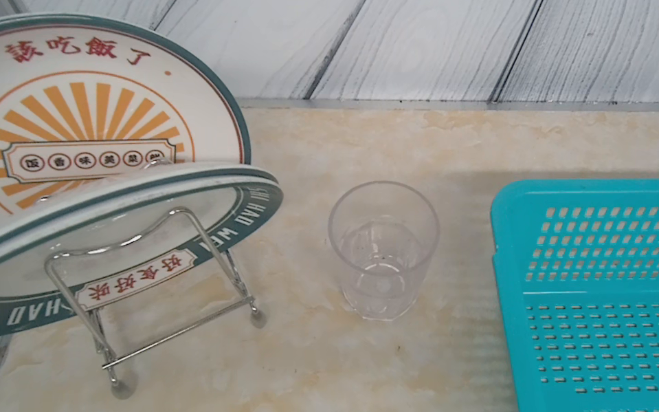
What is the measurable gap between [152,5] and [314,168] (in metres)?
0.222

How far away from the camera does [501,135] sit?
50.6cm

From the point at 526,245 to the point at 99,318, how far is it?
0.345 meters

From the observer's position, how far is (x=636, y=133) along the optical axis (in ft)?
1.644

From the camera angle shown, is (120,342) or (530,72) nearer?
(120,342)

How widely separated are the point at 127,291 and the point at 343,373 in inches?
7.05

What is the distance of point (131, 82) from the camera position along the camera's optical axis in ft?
1.015

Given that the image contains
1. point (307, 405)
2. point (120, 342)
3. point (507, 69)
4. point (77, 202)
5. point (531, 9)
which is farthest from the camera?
point (507, 69)

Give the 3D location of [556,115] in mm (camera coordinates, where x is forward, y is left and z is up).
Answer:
(520, -266, 97)

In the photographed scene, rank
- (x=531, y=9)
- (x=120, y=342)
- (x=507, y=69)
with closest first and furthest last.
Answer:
1. (x=120, y=342)
2. (x=531, y=9)
3. (x=507, y=69)

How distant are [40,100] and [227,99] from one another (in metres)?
0.103

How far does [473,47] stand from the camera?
0.515 meters

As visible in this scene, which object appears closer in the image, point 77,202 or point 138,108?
point 77,202

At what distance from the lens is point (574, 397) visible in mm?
332

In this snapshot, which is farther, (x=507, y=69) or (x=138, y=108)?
(x=507, y=69)

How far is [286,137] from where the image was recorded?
0.515 metres

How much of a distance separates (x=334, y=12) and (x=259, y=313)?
301 mm

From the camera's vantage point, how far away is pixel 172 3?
1.665 feet

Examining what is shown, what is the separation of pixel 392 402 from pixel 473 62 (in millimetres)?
365

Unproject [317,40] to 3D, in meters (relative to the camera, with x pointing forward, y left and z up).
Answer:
(0.522, 0.008, 0.163)

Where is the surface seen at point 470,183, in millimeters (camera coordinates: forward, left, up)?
(468, -149, 19)

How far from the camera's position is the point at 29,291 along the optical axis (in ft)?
1.007

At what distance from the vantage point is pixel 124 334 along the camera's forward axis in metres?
0.396
